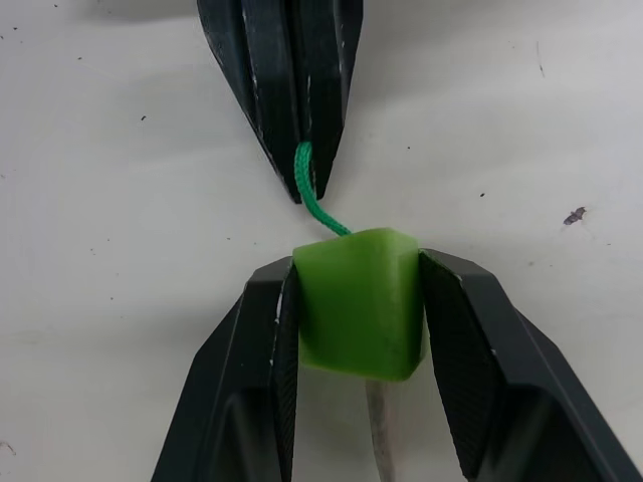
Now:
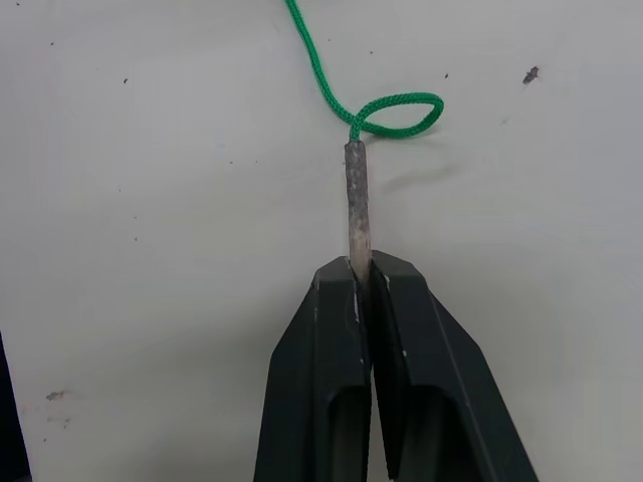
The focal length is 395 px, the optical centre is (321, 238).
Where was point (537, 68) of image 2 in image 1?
[583, 209]
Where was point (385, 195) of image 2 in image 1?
hidden
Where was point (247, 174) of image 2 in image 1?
[229, 255]
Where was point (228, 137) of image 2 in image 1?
[219, 206]
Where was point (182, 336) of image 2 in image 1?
[118, 417]
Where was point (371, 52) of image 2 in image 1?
[400, 144]
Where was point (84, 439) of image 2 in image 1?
out of view
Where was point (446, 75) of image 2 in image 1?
[478, 191]
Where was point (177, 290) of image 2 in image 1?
[125, 365]
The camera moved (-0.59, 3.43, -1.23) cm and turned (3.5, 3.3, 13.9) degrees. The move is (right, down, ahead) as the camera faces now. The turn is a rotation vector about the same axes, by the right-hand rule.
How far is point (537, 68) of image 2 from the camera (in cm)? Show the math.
Match in image 1: (583, 209)
Lens distortion: small
Without the rotation = (583, 209) rotated by (-3.5, -3.3, -13.9) degrees = (539, 177)
Disparity in y = 177 - 68 = 109 px
Pixels from centre = 177 - 238 = -61 px
Depth = (focal length × move down - pixels from centre × move ahead) / disparity = (395 × 3.43 - (-61) × (-1.23)) / 109 = (1354.85 - 75.03) / 109 = 1279.82 / 109 = 11.7 cm
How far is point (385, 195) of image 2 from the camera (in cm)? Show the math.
Match in image 1: hidden, so can't triangulate
Estimated depth ≈ 10.7 cm
